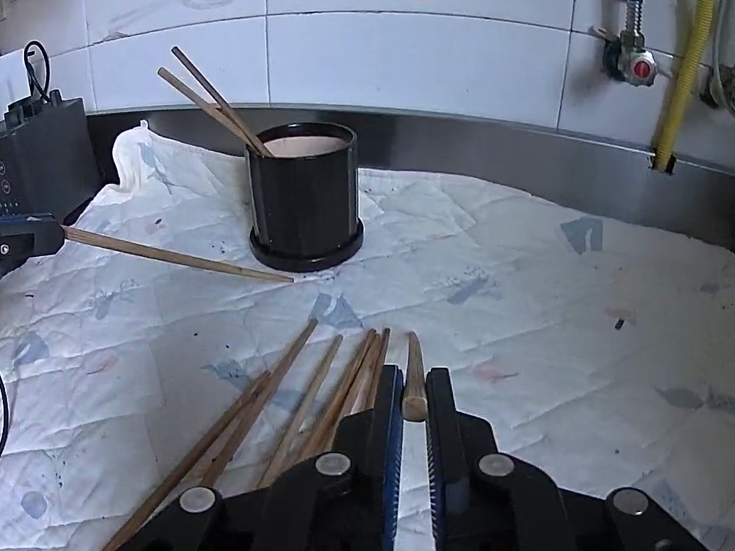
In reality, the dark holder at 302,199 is 94mm wide.
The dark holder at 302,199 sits 355mm from the camera.
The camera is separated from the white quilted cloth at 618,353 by 309mm.
